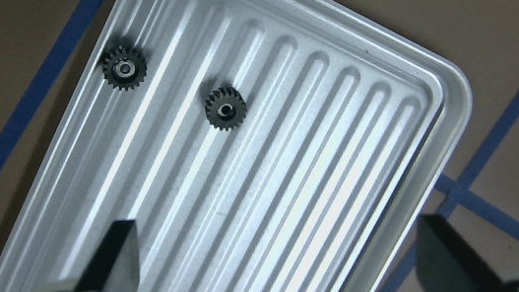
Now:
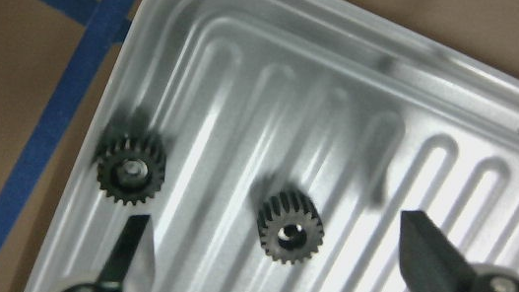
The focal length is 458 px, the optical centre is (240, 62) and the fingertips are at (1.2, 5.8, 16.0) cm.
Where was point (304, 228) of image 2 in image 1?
[234, 106]
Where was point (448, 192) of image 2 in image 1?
[324, 88]
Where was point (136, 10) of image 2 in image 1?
out of view
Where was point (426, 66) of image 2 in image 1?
[311, 8]
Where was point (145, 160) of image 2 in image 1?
[134, 61]
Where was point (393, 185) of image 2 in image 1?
[291, 83]
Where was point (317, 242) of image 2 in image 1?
[242, 115]
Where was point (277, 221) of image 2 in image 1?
[217, 101]
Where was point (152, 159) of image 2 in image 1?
[139, 59]
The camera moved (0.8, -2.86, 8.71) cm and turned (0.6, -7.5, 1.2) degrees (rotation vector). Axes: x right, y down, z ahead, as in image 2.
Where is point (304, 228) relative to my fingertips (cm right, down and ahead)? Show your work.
Same point in image 1: (234, 106)
Lens distortion: small
With the camera's turn undone = (234, 106) rotated by (-0.6, 7.5, -1.2) degrees = (295, 111)
Parallax in y = 111 - 228 = -117 px
Pixels from centre = 111 - 62 = 49 px
Depth = (focal length × move down - pixels from centre × move ahead) / parallax = (458 × (-2.86) - 49 × 8.71) / (-117) = (-1309.88 - 426.79) / (-117) = -1736.67 / (-117) = 14.8 cm
Right of the camera = (x - centre x) × depth / focal length = (304 - 240) × 14.8 / 458 = 2.1 cm
Down from the camera = (y - centre y) × depth / focal length = (228 - 62) × 14.8 / 458 = 5.4 cm
Offset = (right, down, depth) - fingertips = (2.1, 5.4, 14.8) - (1.2, 5.8, 16.0) = (0.9, -0.4, -1.2) cm
Would the fingertips close on that exact spot? yes
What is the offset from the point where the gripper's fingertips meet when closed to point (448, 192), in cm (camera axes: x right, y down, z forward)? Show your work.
Same point in image 1: (324, 88)
Lens distortion: small
With the camera's turn undone = (324, 88) rotated by (-0.6, 7.5, -1.2) degrees = (389, 91)
Parallax in y = 91 - 192 = -101 px
Pixels from centre = 91 - 62 = 29 px
Depth = (focal length × move down - pixels from centre × move ahead) / parallax = (458 × (-2.86) - 29 × 8.71) / (-101) = (-1309.88 - 252.59) / (-101) = -1562.47 / (-101) = 15.5 cm
Right of the camera = (x - centre x) × depth / focal length = (448 - 240) × 15.5 / 458 = 7.0 cm
Down from the camera = (y - centre y) × depth / focal length = (192 - 62) × 15.5 / 458 = 4.4 cm
Offset = (right, down, depth) - fingertips = (7.0, 4.4, 15.5) - (1.2, 5.8, 16.0) = (5.8, -1.4, -0.5) cm
Would the fingertips close on that exact spot? no
